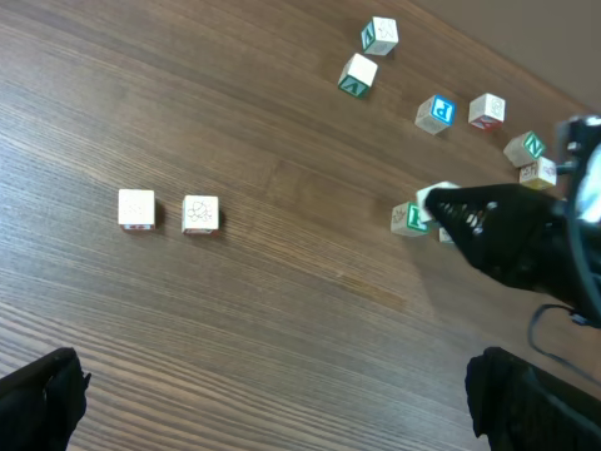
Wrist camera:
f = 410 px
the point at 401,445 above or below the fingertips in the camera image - Below
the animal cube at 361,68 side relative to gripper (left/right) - Right
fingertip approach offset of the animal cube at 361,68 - 16 inches
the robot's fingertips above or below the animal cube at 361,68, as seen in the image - Below
